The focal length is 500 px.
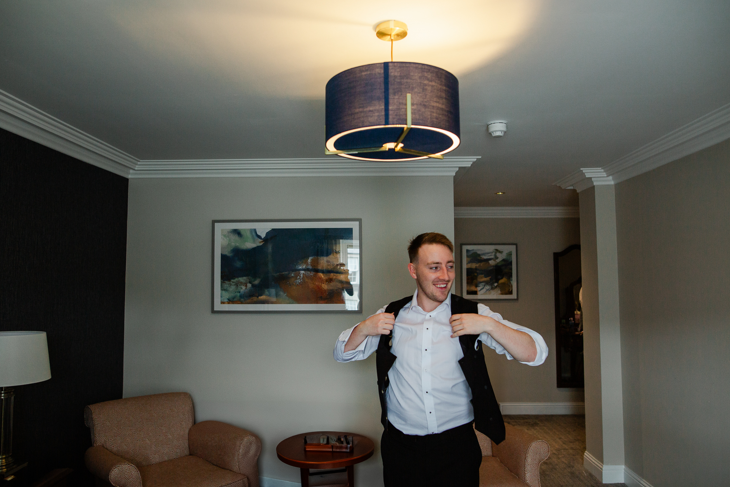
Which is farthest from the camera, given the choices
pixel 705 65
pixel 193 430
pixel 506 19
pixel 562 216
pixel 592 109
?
pixel 562 216

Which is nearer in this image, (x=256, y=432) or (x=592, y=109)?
(x=592, y=109)

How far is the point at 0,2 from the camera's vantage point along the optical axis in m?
1.74

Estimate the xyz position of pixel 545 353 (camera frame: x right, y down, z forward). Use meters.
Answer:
(0.68, 0.42, 1.91)

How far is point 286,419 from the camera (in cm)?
396

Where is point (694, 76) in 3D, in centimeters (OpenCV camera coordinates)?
(155, -78, 237)

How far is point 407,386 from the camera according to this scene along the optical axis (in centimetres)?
209

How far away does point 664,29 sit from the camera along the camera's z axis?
1939 mm

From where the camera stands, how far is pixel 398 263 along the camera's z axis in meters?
3.98

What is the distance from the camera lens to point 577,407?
6.51m

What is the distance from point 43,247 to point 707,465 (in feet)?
14.3

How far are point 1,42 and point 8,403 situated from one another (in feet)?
5.71

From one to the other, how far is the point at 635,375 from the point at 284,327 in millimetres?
2810

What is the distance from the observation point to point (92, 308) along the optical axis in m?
3.62

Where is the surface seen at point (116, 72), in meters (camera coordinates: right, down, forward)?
(-1.16, -0.79, 2.32)

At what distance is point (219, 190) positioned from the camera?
4.10m

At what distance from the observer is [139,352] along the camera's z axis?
4.01 meters

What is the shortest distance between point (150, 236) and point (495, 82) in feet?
9.80

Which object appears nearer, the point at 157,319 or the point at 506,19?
the point at 506,19

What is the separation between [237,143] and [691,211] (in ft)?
10.1

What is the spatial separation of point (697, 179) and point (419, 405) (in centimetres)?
251

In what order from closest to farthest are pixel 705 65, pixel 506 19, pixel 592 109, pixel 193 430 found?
pixel 506 19, pixel 705 65, pixel 592 109, pixel 193 430

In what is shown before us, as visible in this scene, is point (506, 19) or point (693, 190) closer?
point (506, 19)
